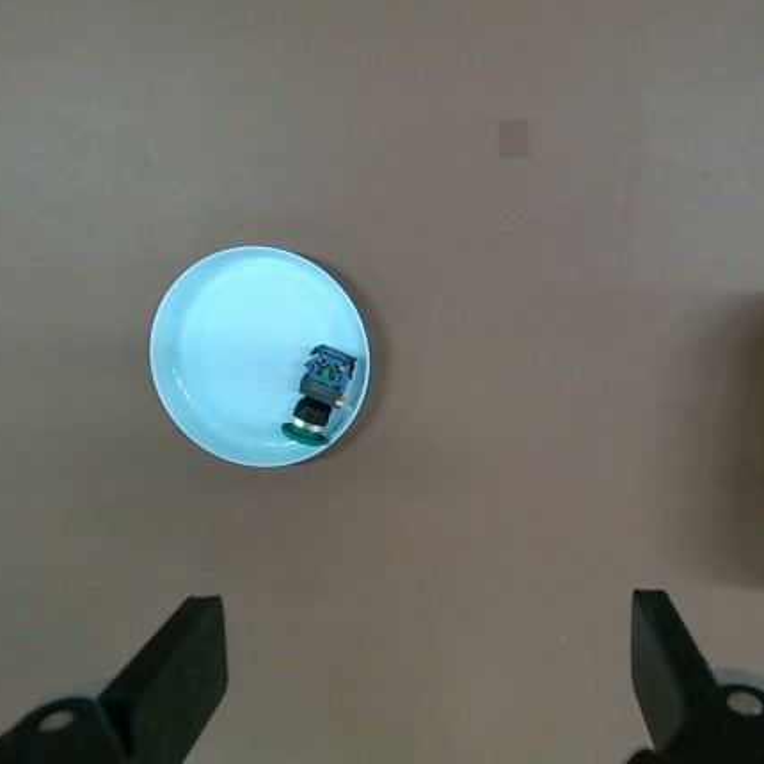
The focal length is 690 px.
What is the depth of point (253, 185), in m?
0.571
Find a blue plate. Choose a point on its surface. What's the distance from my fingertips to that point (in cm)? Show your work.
Where the fingertips would meet: pixel (433, 605), depth ≈ 16.4 cm
Blue plate: pixel (244, 318), depth ≈ 58.2 cm
Ahead = object depth - fingertip depth = 58.2 - 16.4 = 41.8 cm
Right of the fingertips ≈ -18.6 cm
Down from the fingertips ≈ -8.5 cm
Straight-line distance = √(ahead² + right² + down²) = √(41.8² + (-18.6)² + (-8.5)²) = 46.5 cm
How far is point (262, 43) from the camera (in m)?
0.555
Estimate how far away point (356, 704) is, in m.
0.630
